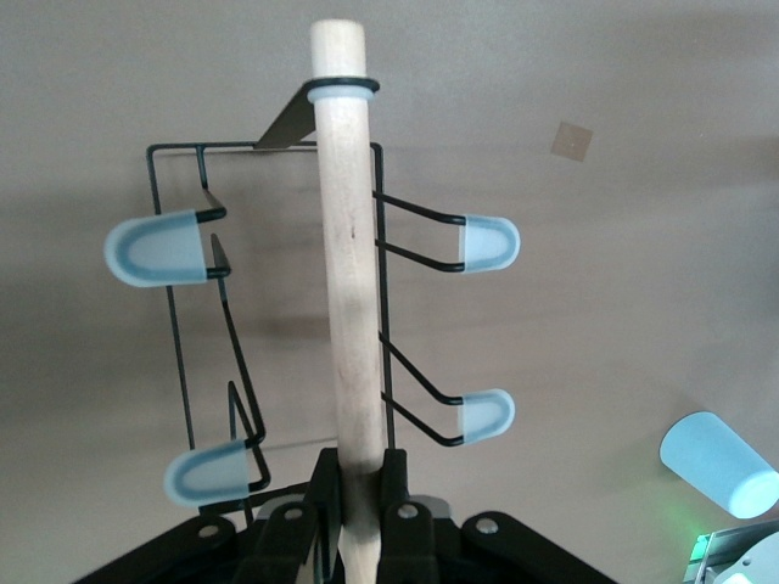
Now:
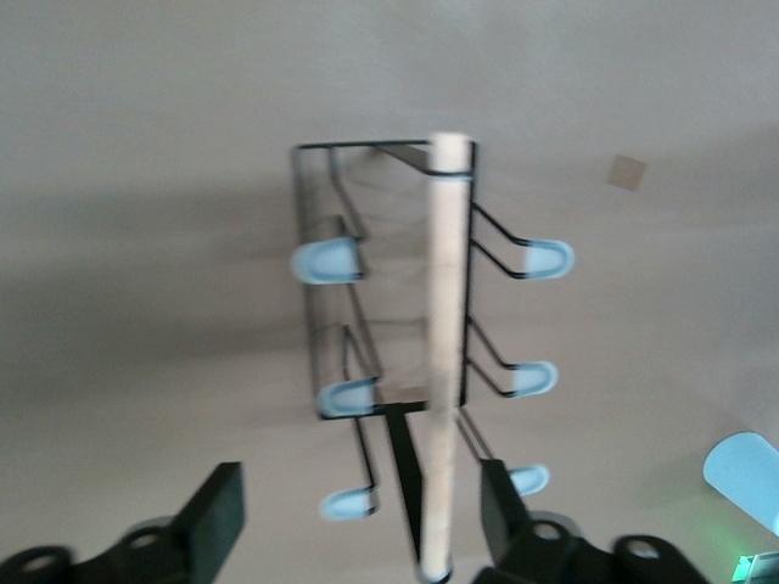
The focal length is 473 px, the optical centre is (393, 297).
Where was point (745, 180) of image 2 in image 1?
[693, 150]
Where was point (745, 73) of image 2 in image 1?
[689, 34]
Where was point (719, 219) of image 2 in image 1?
[669, 191]
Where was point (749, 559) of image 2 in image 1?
[706, 537]
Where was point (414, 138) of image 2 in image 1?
hidden
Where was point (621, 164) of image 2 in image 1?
[565, 133]
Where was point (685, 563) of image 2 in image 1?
on the gripper
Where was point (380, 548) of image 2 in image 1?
hidden
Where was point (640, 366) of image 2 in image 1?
[594, 349]
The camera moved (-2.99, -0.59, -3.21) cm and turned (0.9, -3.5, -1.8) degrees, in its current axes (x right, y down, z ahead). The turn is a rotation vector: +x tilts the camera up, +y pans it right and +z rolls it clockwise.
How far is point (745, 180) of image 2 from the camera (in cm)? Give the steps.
Same point in image 1: (693, 150)
Lens distortion: small
Without the rotation = (693, 150) rotated by (-0.9, 3.5, 1.8) degrees = (738, 162)
Shift in y = 162 − 180 = -18 px
Pixels from centre = 162 − 297 = -135 px
Depth = (focal length × move down − pixels from centre × move ahead) ÷ shift = (473 × (-0.59) − (-135) × (-3.21)) ÷ (-18) = (-279.07 − 433.35) ÷ (-18) = -712.42 ÷ (-18) = 39.6 cm
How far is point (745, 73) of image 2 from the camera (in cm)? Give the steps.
Same point in image 1: (689, 34)
Lens distortion: small
Without the rotation = (689, 34) rotated by (-0.9, 3.5, 1.8) degrees = (736, 43)
Shift in y = 43 − 73 = -30 px
Pixels from centre = 43 − 297 = -254 px
Depth = (focal length × move down − pixels from centre × move ahead) ÷ shift = (473 × (-0.59) − (-254) × (-3.21)) ÷ (-30) = (-279.07 − 815.34) ÷ (-30) = -1094.41 ÷ (-30) = 36.5 cm
